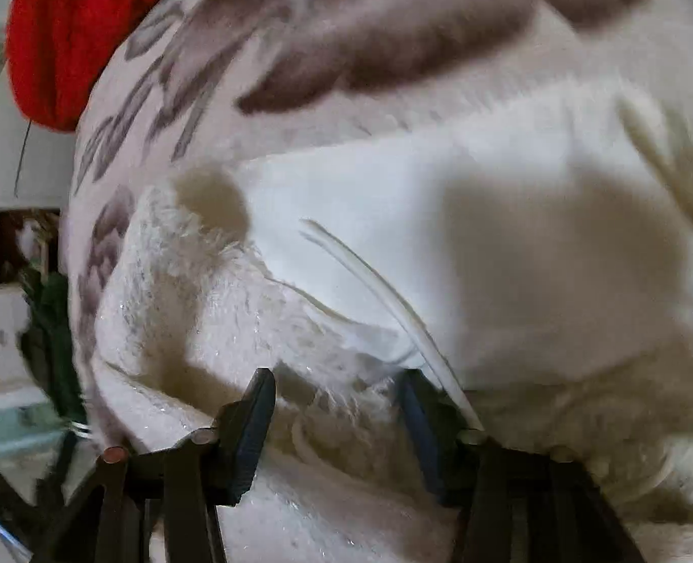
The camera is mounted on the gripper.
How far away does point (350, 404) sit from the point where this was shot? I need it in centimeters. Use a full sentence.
Relative to the camera, point (350, 404) sits at a depth of 10.4 cm.

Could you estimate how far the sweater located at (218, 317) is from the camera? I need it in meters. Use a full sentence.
In this image, the depth of the sweater located at (218, 317) is roughly 0.130 m.

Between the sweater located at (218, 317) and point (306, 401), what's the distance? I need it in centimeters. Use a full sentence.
The direct distance between the sweater located at (218, 317) and point (306, 401) works out to 5.5 cm.

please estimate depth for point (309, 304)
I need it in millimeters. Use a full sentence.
Point (309, 304) is at a depth of 112 mm.

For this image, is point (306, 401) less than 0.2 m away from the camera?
yes

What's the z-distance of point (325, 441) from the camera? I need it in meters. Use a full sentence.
The estimated depth of point (325, 441) from the camera is 0.103 m.

